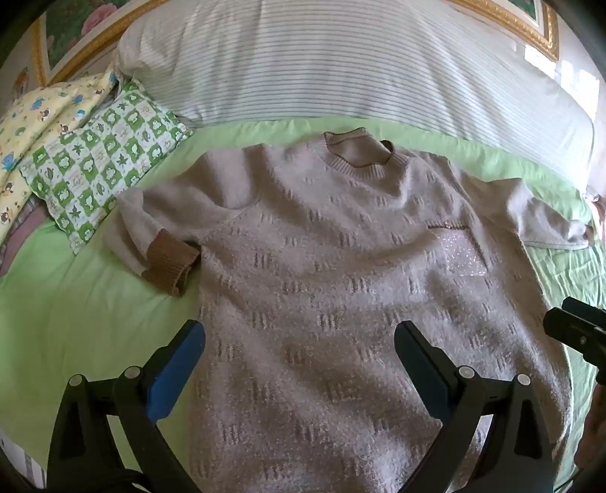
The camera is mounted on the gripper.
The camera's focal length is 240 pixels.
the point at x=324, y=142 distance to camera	16.1 inches
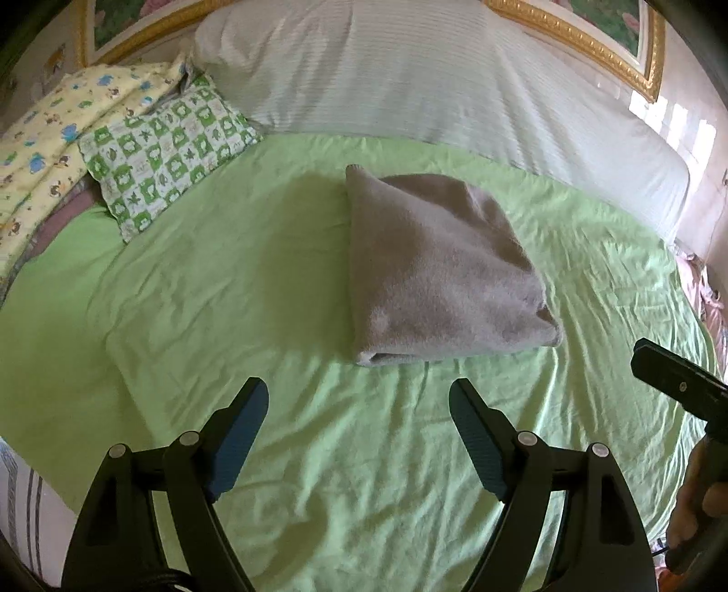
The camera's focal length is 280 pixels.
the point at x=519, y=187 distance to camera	19.0 inches
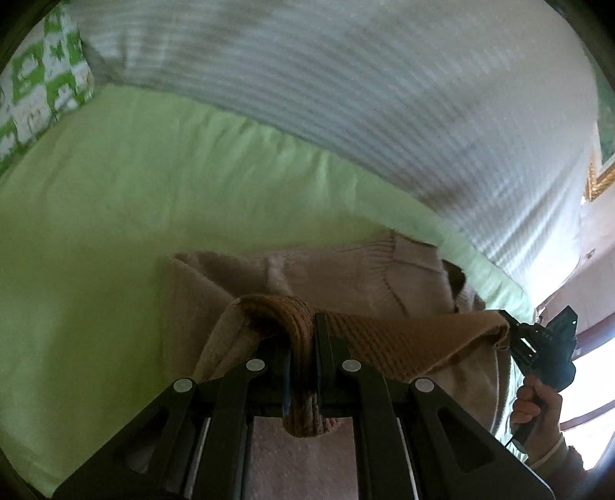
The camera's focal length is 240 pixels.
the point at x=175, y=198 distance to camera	4.6 inches
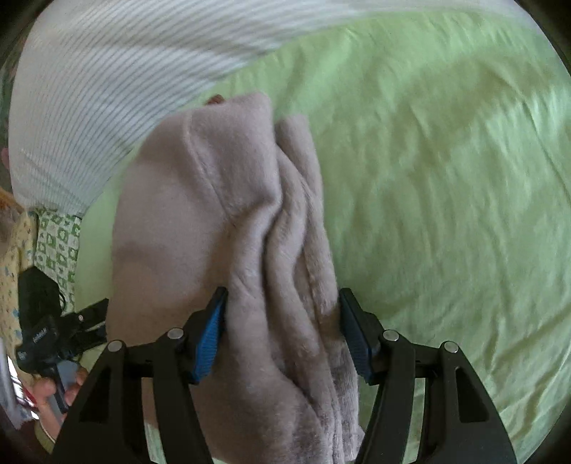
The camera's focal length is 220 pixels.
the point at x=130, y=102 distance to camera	7.9 inches
